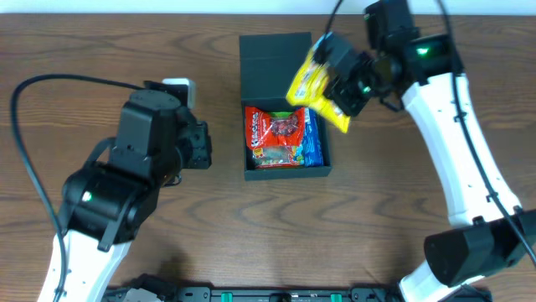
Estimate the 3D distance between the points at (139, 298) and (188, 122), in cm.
32.0
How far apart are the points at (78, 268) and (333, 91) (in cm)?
43.5
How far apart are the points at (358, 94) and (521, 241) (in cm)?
30.4
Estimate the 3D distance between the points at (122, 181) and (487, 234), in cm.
39.0
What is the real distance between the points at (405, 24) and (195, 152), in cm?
34.2
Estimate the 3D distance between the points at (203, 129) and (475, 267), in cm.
37.8
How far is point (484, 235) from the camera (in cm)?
40.5
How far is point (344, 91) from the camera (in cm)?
62.7
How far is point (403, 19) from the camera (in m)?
0.523
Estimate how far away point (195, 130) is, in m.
0.537
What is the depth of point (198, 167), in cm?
55.9
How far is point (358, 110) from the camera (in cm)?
63.7
